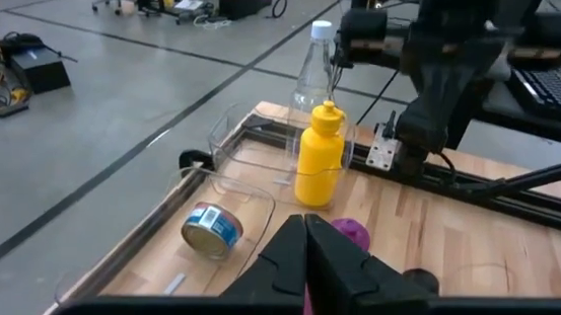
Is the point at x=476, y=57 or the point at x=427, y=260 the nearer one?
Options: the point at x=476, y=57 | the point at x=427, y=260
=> the point at x=476, y=57
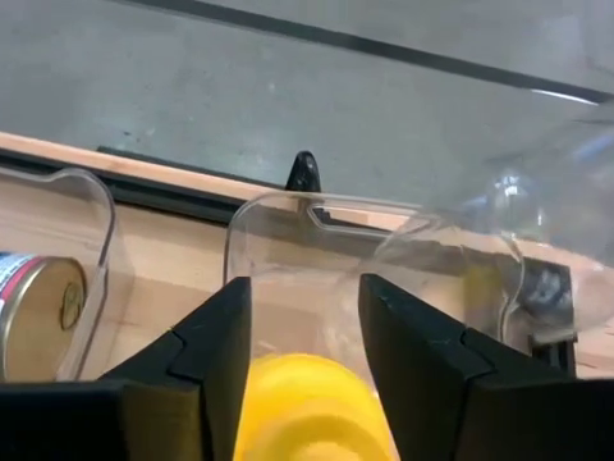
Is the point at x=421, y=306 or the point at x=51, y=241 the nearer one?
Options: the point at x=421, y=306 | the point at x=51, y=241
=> the point at x=421, y=306
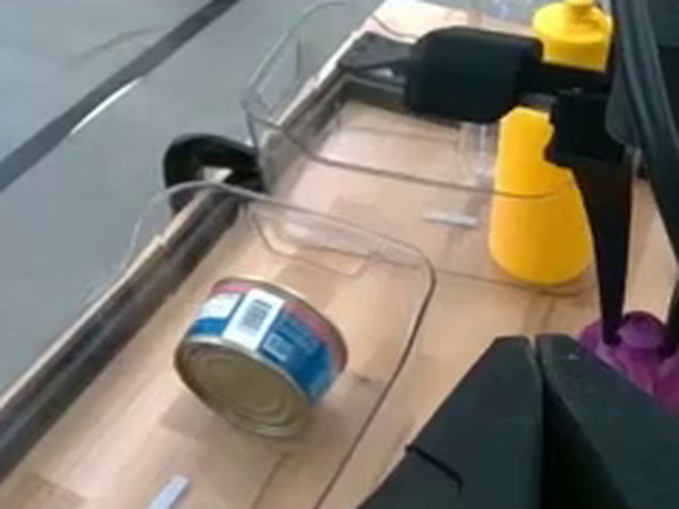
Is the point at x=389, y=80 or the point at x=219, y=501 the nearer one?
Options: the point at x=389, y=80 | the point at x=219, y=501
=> the point at x=219, y=501
